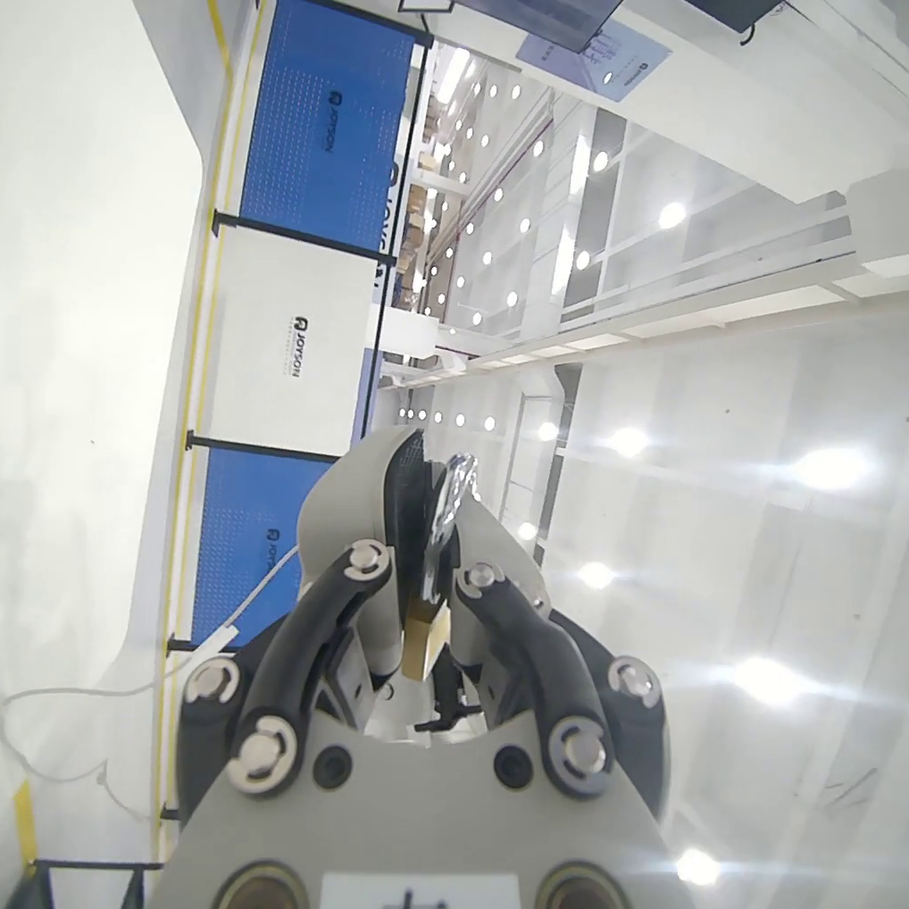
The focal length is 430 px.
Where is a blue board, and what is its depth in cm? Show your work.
Location: (331, 93)
Opposite edges: (255, 111), (398, 135)
Span in the image = √((398 − 255)² + (135 − 111)²) = 145 px
True span ≈ 88.9 cm
Depth = focal length × true span / span in the image = 430 × 88.9 / 145 = 263.6 cm
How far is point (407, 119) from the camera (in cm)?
265.9
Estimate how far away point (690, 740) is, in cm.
747.9
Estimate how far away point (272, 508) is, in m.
3.06
